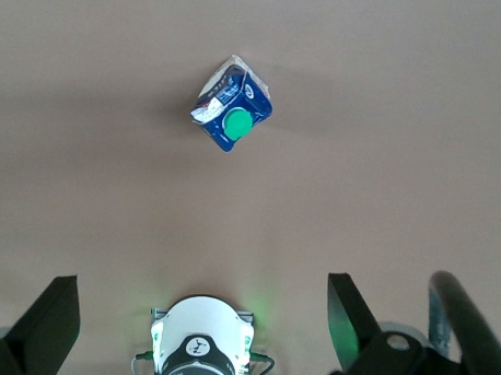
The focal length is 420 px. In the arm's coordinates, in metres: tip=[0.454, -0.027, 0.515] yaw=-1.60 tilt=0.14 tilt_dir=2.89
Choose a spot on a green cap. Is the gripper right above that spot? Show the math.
Green cap: pixel (236, 120)
Where the gripper would land: (227, 108)
Offset right in the image ≈ 0.011 m
Offset up in the image ≈ -0.014 m
Image right, in the arm's axes = (cos(yaw), sin(yaw)) = (cos(-1.60), sin(-1.60)) = (-0.029, -1.000)
Image up, in the arm's axes = (-sin(yaw), cos(yaw)) = (1.000, -0.029)
Move = offset right · image right + offset up · image up = 0.011 · (-0.029, -1.000) + (-0.014) · (1.000, -0.029) = (-0.014, -0.011) m
Goal = tip + move = (0.454, -0.027) + (-0.014, -0.011) = (0.440, -0.038) m
Length of the move = √((-0.014)² + (-0.011)²) = 0.018 m
Lined up (within 0.02 m)? 0.018 < 0.02, so yes
